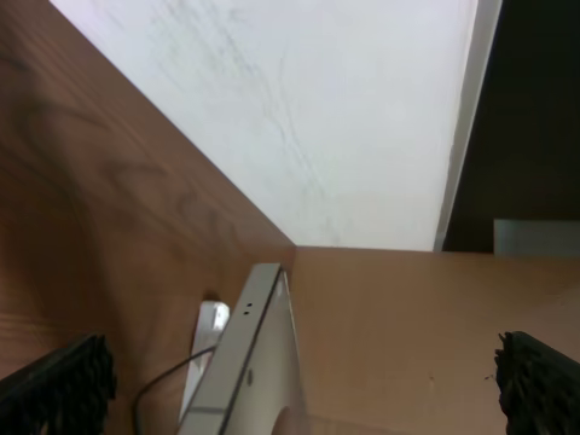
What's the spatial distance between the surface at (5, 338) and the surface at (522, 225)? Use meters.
Approx. 0.969 m
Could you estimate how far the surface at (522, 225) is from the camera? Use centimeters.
Approx. 89.8 cm
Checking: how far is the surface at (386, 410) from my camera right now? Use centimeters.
Approx. 85.2 cm
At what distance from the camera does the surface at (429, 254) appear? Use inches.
Approx. 36.9 in
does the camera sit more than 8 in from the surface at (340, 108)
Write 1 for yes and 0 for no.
1
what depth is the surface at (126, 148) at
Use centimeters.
Approx. 44.3 cm
